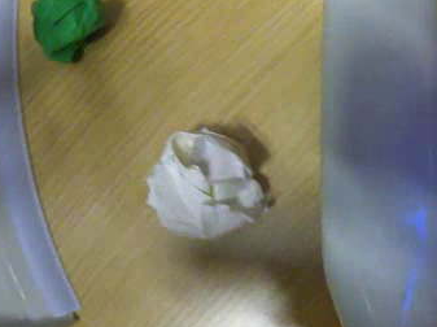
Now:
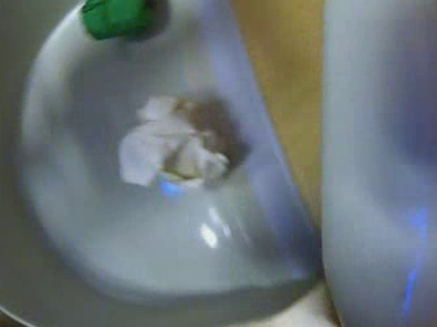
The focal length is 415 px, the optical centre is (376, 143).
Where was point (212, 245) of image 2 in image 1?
[29, 264]
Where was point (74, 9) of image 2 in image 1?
out of view
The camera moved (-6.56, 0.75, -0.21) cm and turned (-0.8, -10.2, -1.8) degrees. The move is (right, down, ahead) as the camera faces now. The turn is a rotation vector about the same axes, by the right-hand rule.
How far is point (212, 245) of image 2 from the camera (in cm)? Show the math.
Same point in image 1: (29, 264)
Lens distortion: too large to triangulate
Depth by eye: about 16.1 cm
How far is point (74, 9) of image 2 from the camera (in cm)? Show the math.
Same point in image 1: out of view, so can't triangulate
Depth by eye: about 16.8 cm
